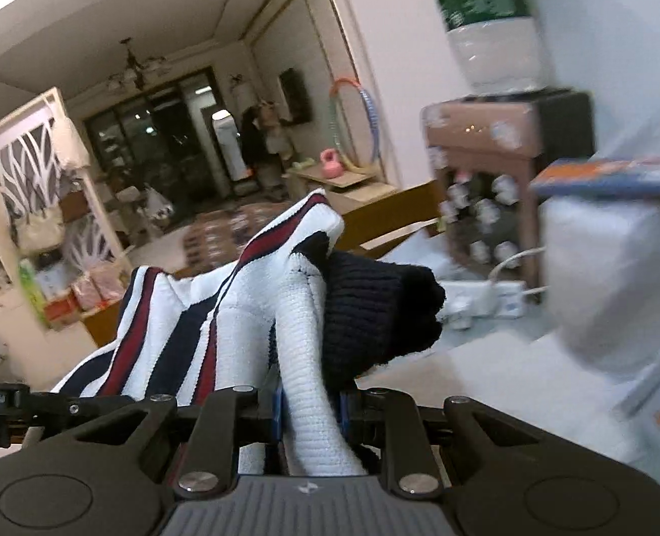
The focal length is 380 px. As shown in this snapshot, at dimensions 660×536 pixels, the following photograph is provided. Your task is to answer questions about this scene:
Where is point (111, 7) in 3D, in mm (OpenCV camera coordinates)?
(-1878, -2338, 2290)

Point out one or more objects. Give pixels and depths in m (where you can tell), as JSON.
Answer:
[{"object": "sweater", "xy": [240, 307]}, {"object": "white bag", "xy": [623, 277], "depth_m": 0.255}]

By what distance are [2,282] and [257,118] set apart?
3.747 meters

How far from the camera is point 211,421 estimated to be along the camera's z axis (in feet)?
0.245

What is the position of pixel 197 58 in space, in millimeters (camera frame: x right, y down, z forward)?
(-1939, -3176, 4778)

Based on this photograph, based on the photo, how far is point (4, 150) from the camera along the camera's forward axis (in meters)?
1.934

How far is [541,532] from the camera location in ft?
0.130

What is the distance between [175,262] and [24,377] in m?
1.642

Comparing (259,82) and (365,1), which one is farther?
(259,82)

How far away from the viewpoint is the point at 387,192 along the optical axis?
9.549 ft

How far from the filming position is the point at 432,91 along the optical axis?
942mm

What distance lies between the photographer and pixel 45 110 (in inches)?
77.70

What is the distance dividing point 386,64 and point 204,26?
14.334 ft

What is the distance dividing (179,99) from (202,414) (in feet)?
19.007

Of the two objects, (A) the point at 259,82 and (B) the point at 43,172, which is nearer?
(B) the point at 43,172

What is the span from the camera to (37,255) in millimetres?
2187

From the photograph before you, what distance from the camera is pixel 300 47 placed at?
3448mm

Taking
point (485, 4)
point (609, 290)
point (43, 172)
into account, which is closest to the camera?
point (609, 290)
